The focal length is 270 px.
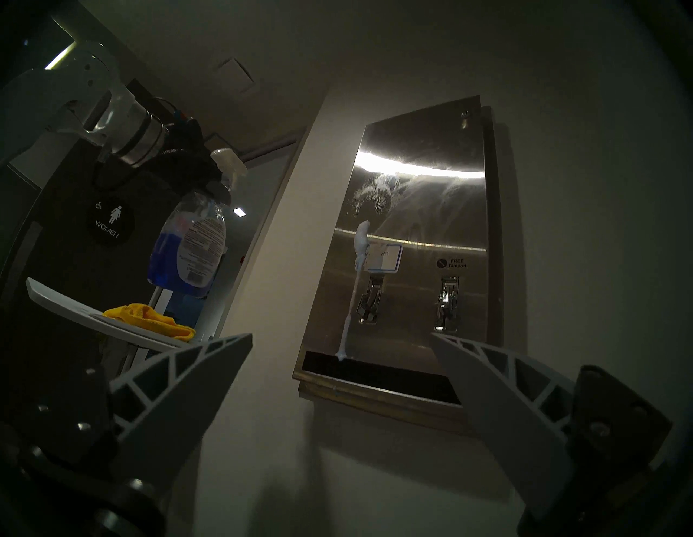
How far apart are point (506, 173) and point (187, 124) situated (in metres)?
0.579

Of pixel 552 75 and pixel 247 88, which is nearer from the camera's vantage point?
pixel 552 75

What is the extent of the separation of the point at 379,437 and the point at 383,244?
32.5cm

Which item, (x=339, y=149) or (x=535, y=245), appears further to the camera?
(x=339, y=149)

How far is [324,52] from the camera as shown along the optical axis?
1.431 m

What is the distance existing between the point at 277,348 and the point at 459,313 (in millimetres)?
387

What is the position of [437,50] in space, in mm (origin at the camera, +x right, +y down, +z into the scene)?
(344, -781, 832)

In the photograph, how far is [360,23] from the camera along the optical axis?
1247 mm

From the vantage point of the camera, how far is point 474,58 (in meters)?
0.711

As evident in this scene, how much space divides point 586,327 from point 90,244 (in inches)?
80.99

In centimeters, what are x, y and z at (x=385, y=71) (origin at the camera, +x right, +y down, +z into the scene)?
(16.8, -75.1, 93.2)

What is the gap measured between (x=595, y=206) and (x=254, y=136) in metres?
2.239

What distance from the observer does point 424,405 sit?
1.088ft

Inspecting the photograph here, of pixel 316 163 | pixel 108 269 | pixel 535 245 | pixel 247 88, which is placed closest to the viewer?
pixel 535 245

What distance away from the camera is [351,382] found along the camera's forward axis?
396 millimetres

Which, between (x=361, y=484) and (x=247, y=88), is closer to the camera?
(x=361, y=484)

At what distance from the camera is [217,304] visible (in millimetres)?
3953

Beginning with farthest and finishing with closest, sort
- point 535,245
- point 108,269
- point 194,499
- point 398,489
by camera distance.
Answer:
point 108,269 > point 194,499 > point 535,245 > point 398,489

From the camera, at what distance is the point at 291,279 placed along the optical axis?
648 mm

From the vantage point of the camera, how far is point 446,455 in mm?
330

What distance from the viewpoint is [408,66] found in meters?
0.868

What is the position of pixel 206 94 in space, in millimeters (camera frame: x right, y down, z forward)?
(-1042, -1322, 1824)

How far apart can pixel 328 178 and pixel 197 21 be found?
5.503 feet
